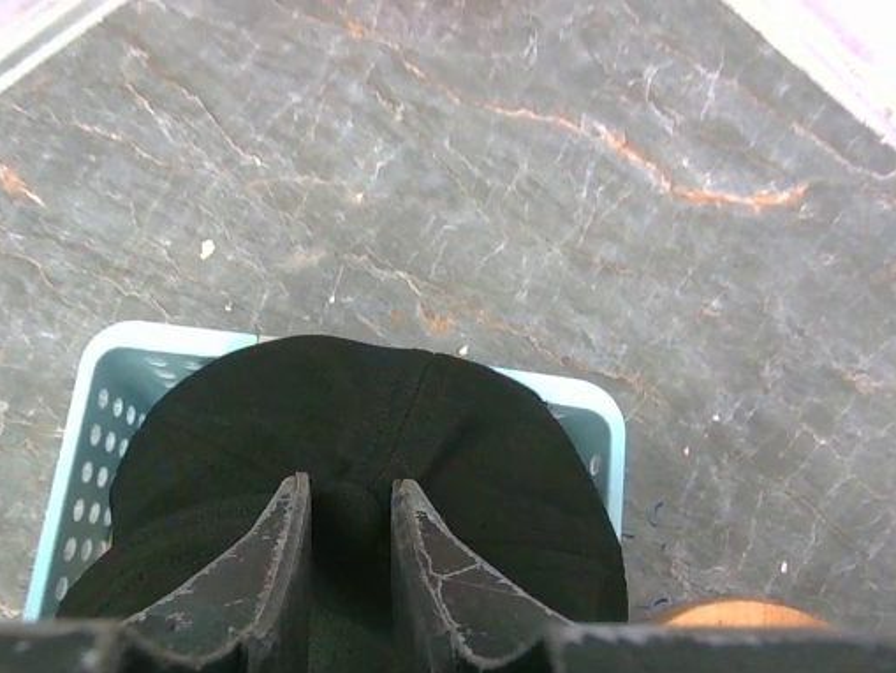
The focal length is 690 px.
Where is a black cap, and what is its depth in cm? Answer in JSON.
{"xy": [352, 414], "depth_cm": 17.8}
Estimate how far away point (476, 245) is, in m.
0.364
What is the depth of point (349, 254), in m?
0.361
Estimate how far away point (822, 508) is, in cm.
34.2
